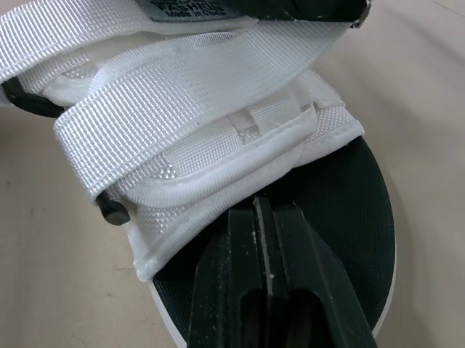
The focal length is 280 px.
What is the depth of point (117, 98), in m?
0.079
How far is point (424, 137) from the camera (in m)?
0.155
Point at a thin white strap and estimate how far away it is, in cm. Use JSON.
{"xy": [154, 105], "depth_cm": 7.9}
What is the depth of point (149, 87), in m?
0.081
